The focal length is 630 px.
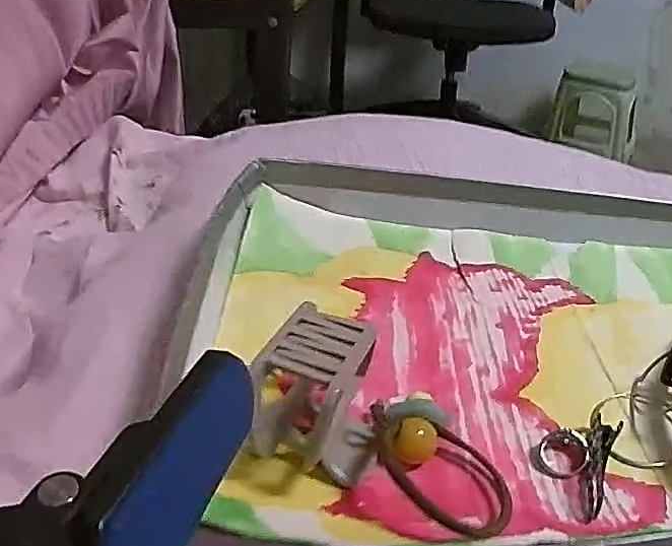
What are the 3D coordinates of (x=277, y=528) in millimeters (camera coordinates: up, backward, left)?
(-82, -191, 23)

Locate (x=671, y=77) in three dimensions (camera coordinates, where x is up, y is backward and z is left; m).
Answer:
(0.701, -1.942, -1.198)

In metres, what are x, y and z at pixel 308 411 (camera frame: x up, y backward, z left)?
(-0.052, -0.233, 0.012)

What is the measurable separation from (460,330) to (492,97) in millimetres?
1941

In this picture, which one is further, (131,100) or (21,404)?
(131,100)

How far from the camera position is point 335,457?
0.22 metres

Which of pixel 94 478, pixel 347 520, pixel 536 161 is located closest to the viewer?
pixel 94 478

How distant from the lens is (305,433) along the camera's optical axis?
0.22m

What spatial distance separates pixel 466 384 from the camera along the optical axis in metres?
0.27

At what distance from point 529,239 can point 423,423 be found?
19.2 cm

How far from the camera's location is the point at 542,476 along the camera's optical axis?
227 millimetres

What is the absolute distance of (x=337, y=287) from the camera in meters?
0.32

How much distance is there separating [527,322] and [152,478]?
0.831 feet

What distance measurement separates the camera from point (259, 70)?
0.96 metres

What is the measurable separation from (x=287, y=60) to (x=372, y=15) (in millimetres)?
632

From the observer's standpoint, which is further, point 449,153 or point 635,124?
point 635,124

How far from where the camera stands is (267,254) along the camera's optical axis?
335 millimetres

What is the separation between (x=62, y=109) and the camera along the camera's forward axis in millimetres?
712

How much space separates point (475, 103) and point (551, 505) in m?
2.02

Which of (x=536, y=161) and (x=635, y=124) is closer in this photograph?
(x=536, y=161)

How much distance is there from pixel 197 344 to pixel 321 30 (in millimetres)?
1917

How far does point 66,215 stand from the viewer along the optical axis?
0.62 metres

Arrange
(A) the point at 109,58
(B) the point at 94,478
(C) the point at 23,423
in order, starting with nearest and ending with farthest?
1. (B) the point at 94,478
2. (C) the point at 23,423
3. (A) the point at 109,58
